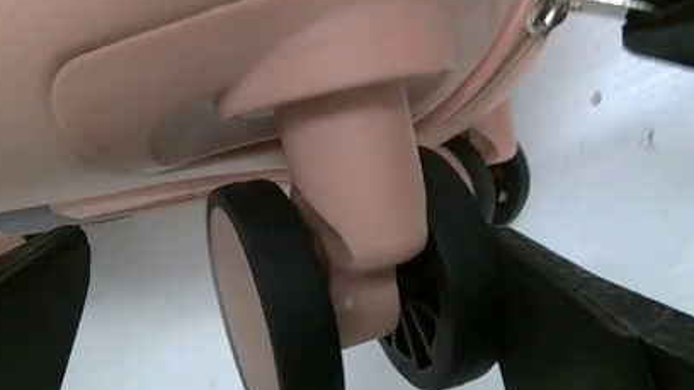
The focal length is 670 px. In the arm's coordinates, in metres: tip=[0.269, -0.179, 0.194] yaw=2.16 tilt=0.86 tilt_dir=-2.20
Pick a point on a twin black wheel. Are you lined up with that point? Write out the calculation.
Twin black wheel: pixel (267, 317)
Where the gripper would land if lowered vertically: (279, 237)
Offset right in the picture ≈ 0.012 m
Offset up in the picture ≈ -0.008 m
Picture right, in the arm's axes = (cos(yaw), sin(yaw)) = (cos(2.16), sin(2.16)) = (-0.556, 0.831)
Picture up, in the arm's axes = (-sin(yaw), cos(yaw)) = (-0.831, -0.556)
Move = offset right * picture right + offset up * picture up = 0.012 * (-0.556, 0.831) + (-0.008) * (-0.831, -0.556) = (0.000, 0.014) m
Goal = tip + move = (0.269, -0.179) + (0.000, 0.014) = (0.269, -0.165) m
Distance to move = sqrt(0.000^2 + 0.014^2) = 0.014 m
Lined up (within 0.02 m)? 0.014 < 0.02, so yes
